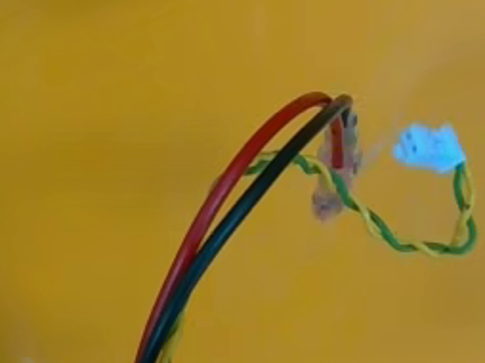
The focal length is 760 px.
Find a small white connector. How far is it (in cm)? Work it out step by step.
Position in the image: (443, 148)
Edges: (394, 149), (461, 149)
Size in pixels = 461 − 394 = 67 px
Real size ≈ 1.7 cm
Depth = focal length × real size ÷ size in pixels = 760 × 1.7 ÷ 67 = 19.3 cm
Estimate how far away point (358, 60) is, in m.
0.185
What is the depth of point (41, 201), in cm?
20.1
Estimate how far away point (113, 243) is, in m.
0.204
